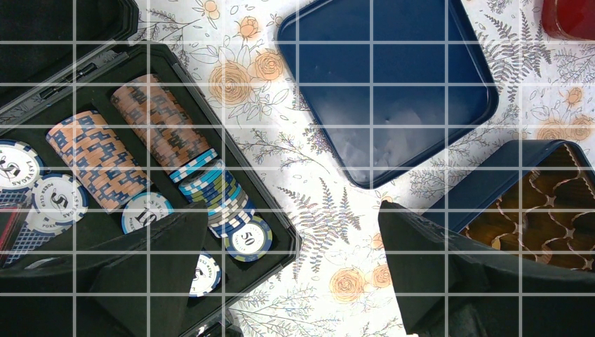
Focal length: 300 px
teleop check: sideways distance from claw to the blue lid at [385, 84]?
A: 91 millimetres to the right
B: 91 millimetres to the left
A
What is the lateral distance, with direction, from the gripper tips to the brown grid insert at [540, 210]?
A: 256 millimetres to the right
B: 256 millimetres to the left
A
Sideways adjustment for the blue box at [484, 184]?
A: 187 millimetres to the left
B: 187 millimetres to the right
B
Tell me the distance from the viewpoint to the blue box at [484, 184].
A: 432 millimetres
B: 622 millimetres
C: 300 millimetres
C
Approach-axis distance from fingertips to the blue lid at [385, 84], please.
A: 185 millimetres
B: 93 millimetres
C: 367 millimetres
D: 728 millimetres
A
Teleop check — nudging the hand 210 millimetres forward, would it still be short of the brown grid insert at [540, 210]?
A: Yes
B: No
B
